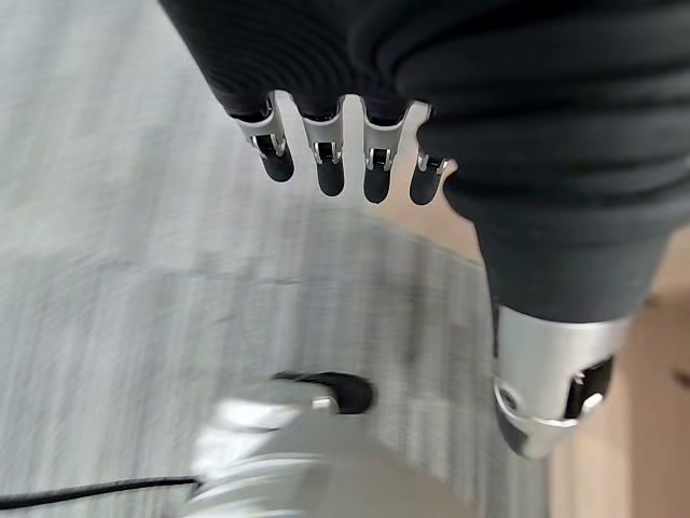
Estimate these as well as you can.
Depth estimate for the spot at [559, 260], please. That's 6 cm.
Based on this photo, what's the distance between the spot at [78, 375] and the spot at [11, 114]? The distance is about 49 cm.
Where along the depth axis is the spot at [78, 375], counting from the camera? That's 54 cm.
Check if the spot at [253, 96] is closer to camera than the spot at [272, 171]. yes
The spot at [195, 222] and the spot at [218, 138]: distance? approx 18 cm
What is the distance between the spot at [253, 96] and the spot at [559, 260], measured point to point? It's about 9 cm.
